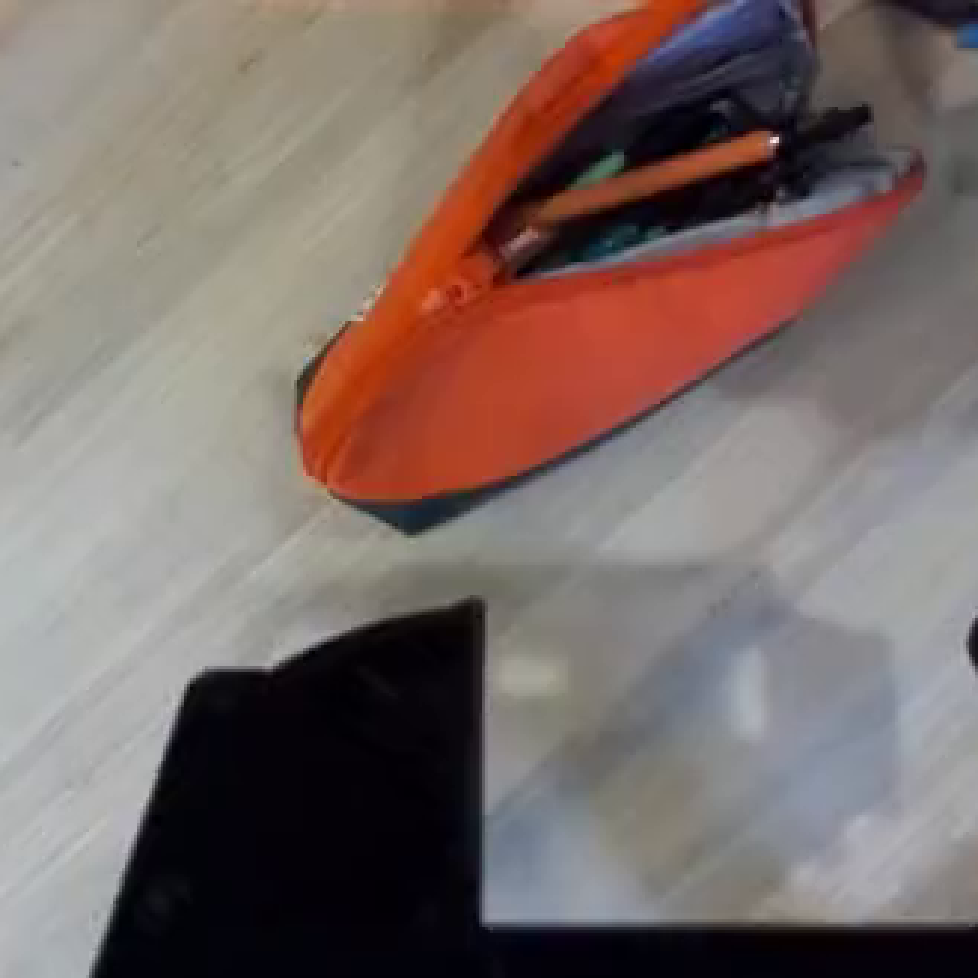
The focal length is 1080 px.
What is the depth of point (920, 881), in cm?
39.9
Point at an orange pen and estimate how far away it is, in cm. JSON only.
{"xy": [658, 173], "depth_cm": 37.7}
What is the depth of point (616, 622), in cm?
41.0
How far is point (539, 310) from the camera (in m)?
0.34
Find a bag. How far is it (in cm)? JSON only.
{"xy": [581, 313], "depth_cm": 34.0}
